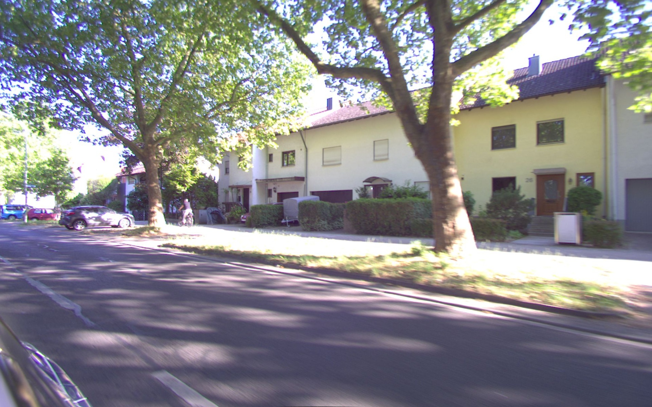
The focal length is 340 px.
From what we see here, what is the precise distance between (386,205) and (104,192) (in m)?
41.8

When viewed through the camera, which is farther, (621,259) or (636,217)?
(636,217)

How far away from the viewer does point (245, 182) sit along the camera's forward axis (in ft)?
92.4

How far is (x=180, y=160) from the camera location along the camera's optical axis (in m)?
29.4

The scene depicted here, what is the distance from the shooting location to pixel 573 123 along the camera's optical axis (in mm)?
16320

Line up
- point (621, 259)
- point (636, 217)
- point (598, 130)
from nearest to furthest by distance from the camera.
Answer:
point (621, 259)
point (636, 217)
point (598, 130)

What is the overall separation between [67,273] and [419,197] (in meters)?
15.1

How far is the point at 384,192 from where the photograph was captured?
1915cm

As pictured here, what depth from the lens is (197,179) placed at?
27682 millimetres

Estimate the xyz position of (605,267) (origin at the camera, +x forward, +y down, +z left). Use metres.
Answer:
(7.03, 1.31, -5.90)

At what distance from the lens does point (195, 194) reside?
27319 mm

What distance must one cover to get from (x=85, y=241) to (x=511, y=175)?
21.0 meters

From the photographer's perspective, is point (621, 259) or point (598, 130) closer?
point (621, 259)

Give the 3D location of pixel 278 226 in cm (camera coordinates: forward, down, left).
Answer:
(2324, 163, 289)

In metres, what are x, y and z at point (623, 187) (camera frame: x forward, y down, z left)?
(14.01, -0.62, -12.53)

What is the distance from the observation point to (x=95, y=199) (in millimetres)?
44993

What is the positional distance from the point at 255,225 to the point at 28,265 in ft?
44.2

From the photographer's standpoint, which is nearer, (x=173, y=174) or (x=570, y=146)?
(x=570, y=146)

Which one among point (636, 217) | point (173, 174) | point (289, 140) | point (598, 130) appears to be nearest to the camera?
point (636, 217)

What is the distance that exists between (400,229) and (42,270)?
12.5 metres

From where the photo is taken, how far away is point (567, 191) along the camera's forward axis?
1641 centimetres

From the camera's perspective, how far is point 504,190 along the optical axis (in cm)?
1487

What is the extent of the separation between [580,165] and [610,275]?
12.4 m
